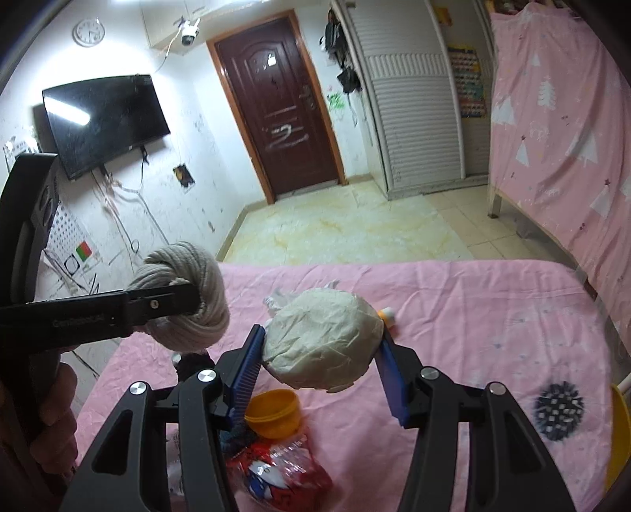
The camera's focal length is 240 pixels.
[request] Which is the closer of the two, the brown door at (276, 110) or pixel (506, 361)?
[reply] pixel (506, 361)
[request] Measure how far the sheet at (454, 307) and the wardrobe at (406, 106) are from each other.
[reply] 1.88 metres
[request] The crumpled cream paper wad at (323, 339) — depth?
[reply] 0.10 metres
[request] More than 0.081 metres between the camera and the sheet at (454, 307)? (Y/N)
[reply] Y
